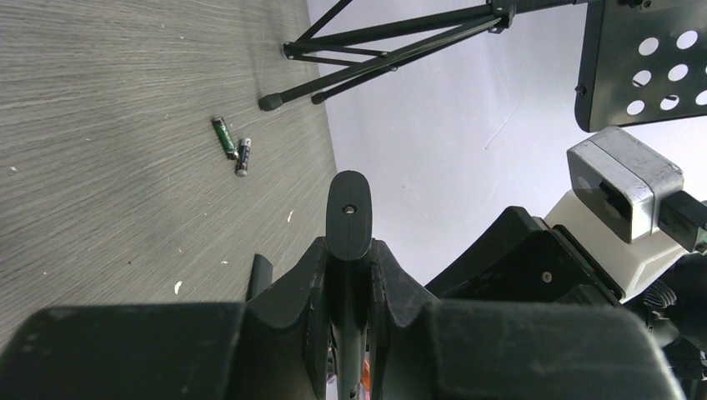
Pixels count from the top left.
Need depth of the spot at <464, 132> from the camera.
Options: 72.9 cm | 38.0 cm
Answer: 72.9 cm
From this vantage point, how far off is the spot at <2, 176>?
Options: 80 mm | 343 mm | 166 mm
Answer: 166 mm
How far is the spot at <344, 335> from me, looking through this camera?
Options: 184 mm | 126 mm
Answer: 126 mm
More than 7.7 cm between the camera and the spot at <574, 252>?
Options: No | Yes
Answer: Yes
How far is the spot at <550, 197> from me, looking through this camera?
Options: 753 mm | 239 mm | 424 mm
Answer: 753 mm
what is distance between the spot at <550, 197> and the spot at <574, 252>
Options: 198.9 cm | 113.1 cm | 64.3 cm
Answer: 64.3 cm
